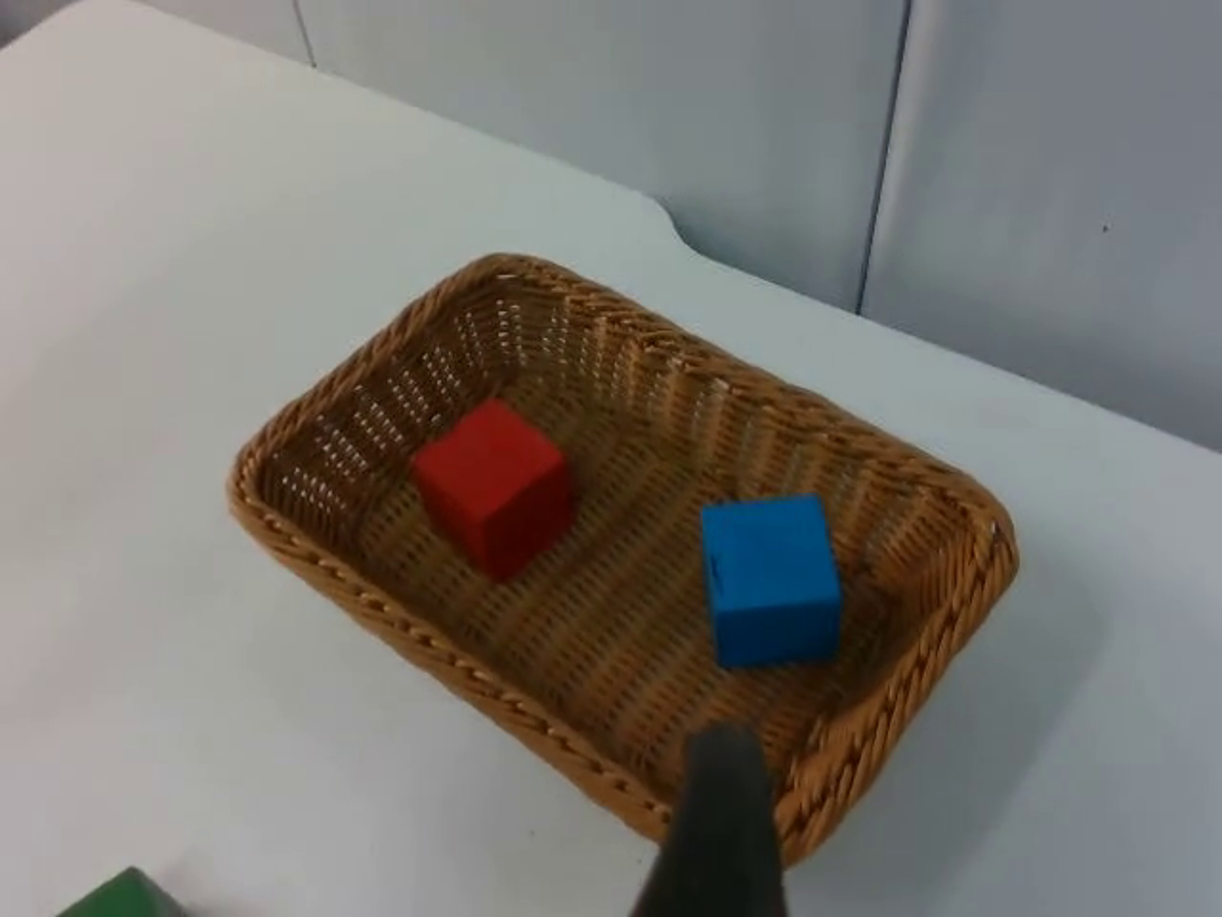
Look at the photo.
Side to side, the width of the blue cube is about 5.0 cm.
